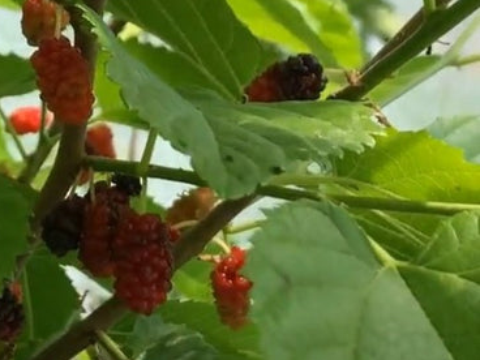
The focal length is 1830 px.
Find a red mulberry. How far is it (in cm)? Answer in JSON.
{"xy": [142, 261], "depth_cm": 44.5}
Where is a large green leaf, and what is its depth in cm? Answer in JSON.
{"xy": [234, 125], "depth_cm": 41.7}
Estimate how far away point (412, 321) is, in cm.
41.0
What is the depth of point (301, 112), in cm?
43.8
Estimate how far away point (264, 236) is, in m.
0.402
